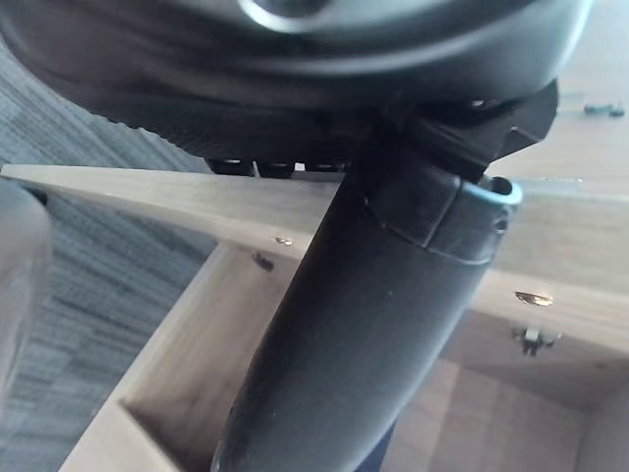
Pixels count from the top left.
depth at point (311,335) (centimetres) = 6.2
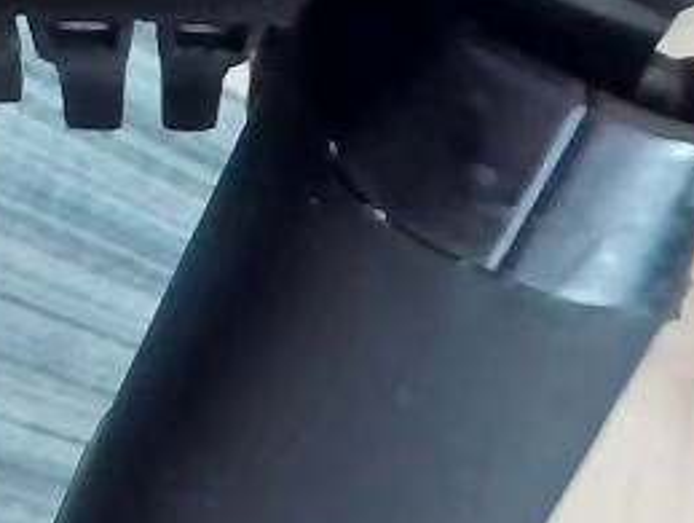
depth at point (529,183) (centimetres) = 5.0
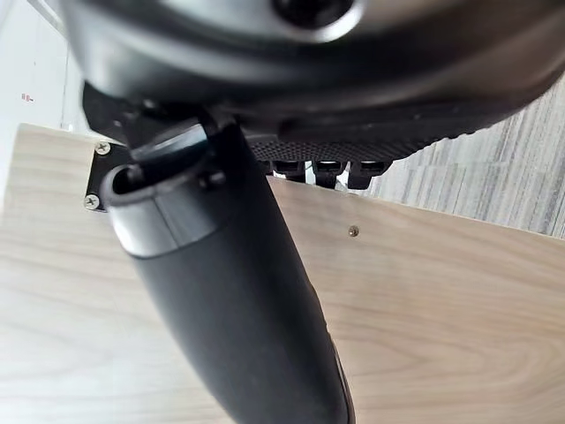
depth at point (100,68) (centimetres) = 4.7
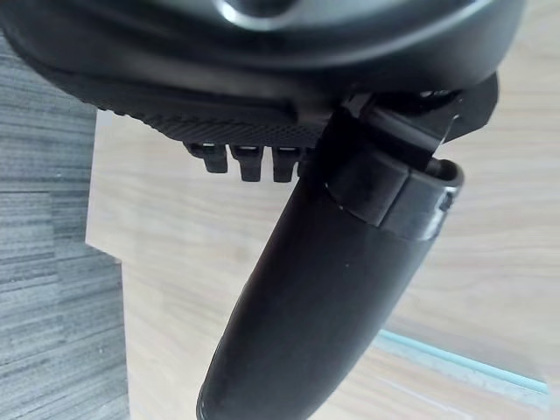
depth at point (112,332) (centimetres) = 63.6
